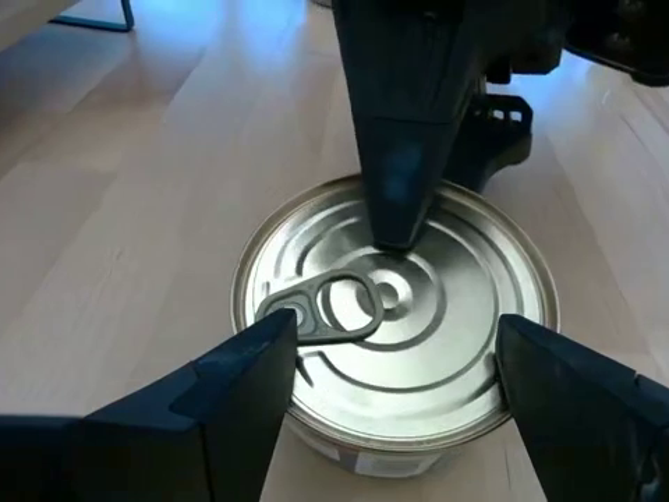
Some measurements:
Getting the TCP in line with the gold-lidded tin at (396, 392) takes 0.1 centimeters left and 0.9 centimeters down.
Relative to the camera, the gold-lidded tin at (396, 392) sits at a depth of 10.4 centimeters.
